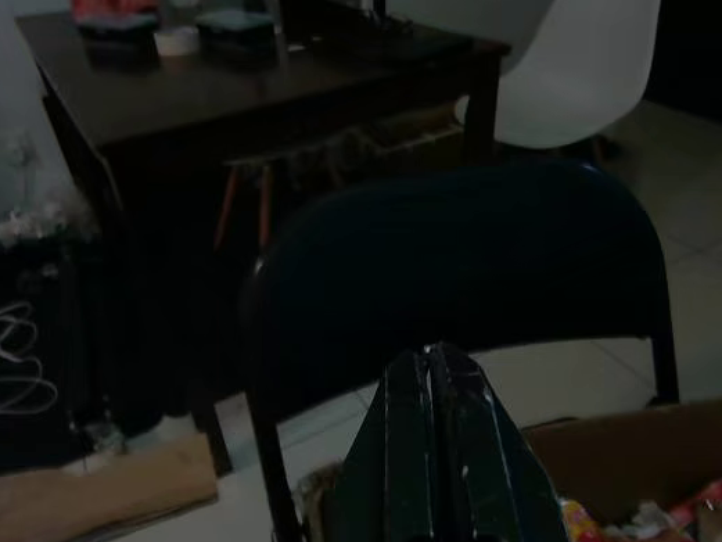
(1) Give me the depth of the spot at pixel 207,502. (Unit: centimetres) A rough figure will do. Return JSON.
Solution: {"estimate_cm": 26}
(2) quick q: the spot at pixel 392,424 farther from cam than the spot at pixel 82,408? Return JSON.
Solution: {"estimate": false}
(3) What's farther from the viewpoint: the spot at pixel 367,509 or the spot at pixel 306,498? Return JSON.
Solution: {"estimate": "spot at pixel 306,498"}
